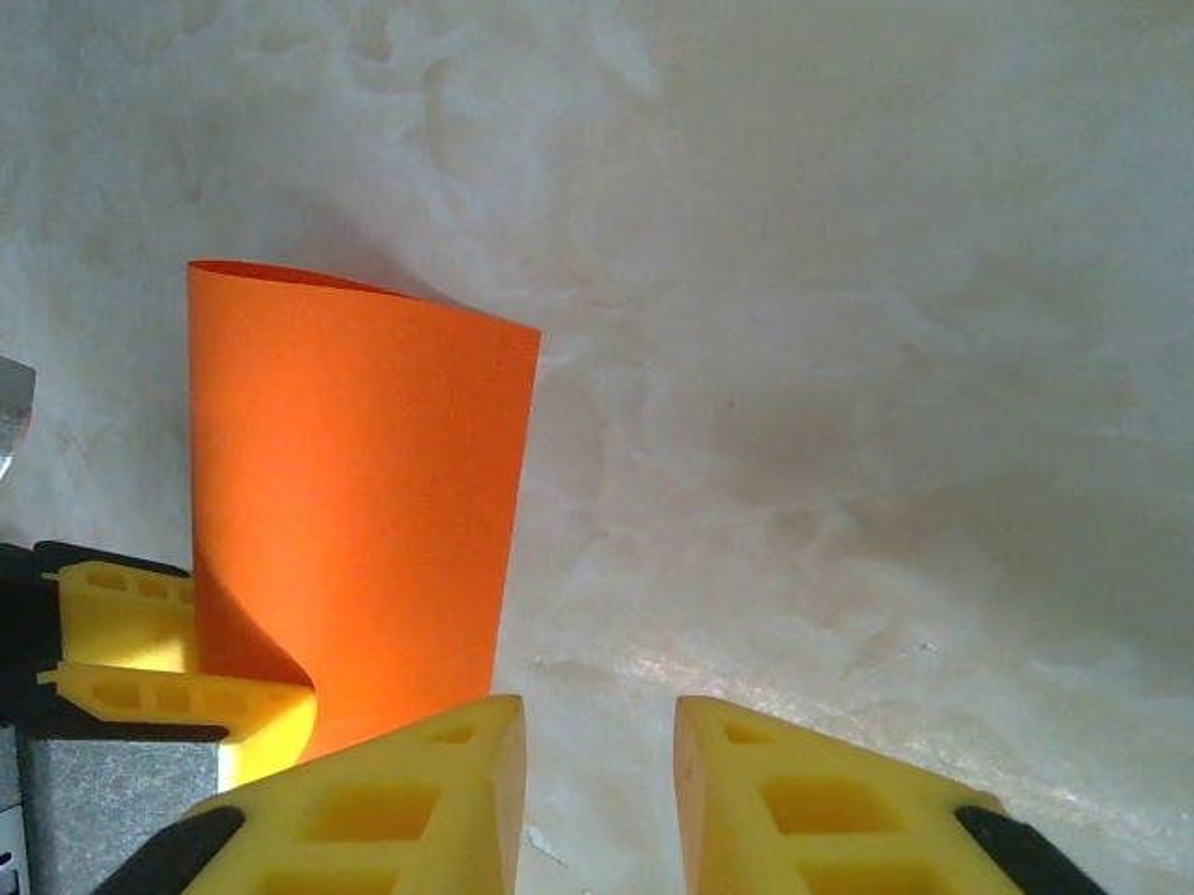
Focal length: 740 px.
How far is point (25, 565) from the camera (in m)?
0.188
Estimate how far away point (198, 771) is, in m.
0.154
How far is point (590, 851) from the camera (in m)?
0.163
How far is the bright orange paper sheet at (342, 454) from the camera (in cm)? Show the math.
Real span ≈ 9.2 cm
Edges: (310, 681), (367, 286)
Apparent span = √((367 − 310)² + (681 − 286)²) = 399 px
Depth = focal length × real span ÷ apparent span = 740 × 9.2 ÷ 399 = 17.1 cm
